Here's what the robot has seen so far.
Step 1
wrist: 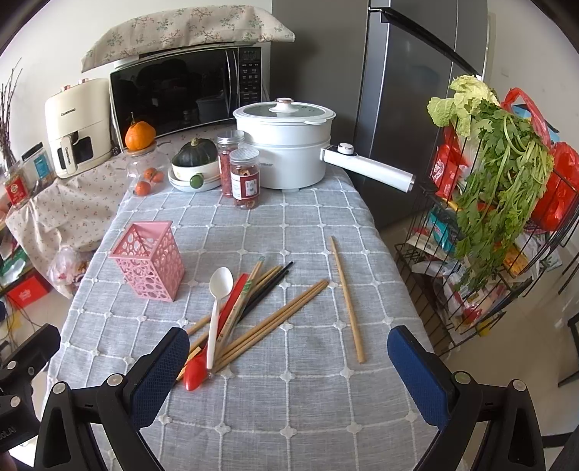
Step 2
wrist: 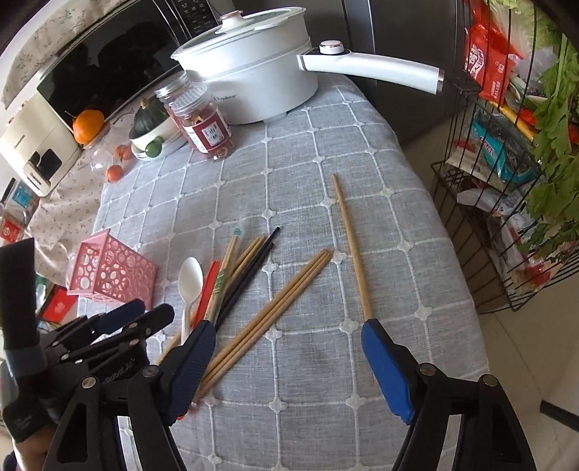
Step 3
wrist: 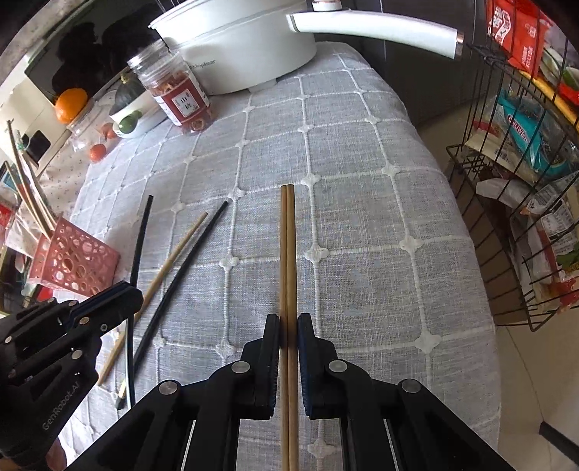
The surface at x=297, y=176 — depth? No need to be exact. 21 cm
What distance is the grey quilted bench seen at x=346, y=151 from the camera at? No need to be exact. 21 cm
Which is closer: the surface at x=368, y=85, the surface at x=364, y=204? The surface at x=364, y=204
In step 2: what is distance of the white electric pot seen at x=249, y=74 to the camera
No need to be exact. 28 cm
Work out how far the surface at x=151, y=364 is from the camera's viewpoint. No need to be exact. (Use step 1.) 7 cm
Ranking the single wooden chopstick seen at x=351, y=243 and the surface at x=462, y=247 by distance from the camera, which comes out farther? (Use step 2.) The surface at x=462, y=247
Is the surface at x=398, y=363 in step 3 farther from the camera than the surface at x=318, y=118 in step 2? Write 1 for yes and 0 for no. 0
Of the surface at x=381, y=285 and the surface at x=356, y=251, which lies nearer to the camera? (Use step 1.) The surface at x=381, y=285
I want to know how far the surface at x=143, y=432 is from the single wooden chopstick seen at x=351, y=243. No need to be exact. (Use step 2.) 22 cm
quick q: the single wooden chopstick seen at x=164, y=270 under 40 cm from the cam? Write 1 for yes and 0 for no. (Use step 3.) 1
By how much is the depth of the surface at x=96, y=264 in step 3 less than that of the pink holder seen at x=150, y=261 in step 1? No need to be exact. 6 cm
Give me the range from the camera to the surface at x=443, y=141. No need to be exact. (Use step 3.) 54 cm
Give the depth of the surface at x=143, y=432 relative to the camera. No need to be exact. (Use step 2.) 4 cm
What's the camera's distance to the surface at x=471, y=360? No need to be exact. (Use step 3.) 11 cm
